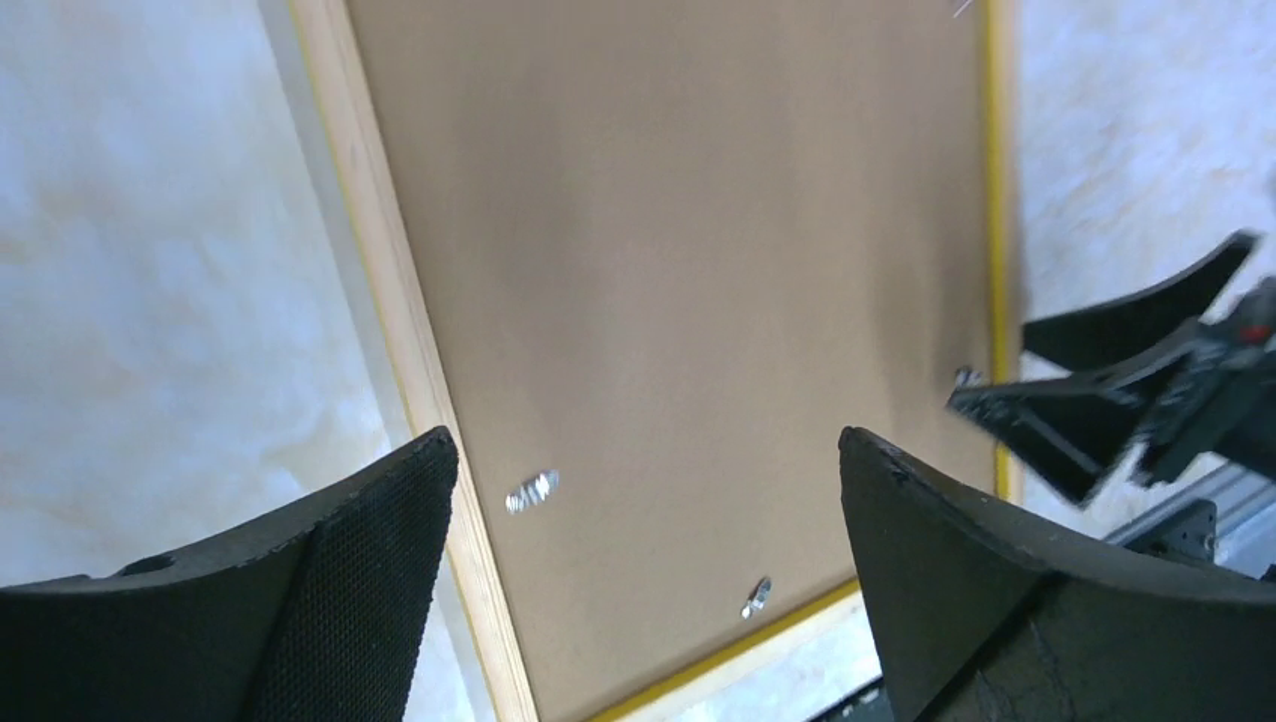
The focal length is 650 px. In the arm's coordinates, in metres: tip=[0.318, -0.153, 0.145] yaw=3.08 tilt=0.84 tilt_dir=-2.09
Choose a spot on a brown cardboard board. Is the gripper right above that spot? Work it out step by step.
Brown cardboard board: at (688, 169)
Where the gripper would land: (508, 370)
Gap right in the image ≈ 0.081 m
Gap up in the image ≈ 0.085 m
Image right, in the arm's axes = (cos(yaw), sin(yaw)) = (cos(3.08), sin(3.08)) = (-0.998, 0.062)
Image up, in the arm's axes = (-sin(yaw), cos(yaw)) = (-0.062, -0.998)
Move = gap right * image right + gap up * image up = 0.081 * (-0.998, 0.062) + 0.085 * (-0.062, -0.998) = (-0.086, -0.080) m
Target = tip + move = (0.318, -0.153) + (-0.086, -0.080) = (0.232, -0.233) m
Distance to move = sqrt((-0.086)^2 + (-0.080)^2) = 0.117 m
Lined up (within 0.02 m)? 0.117 >= 0.02, so no
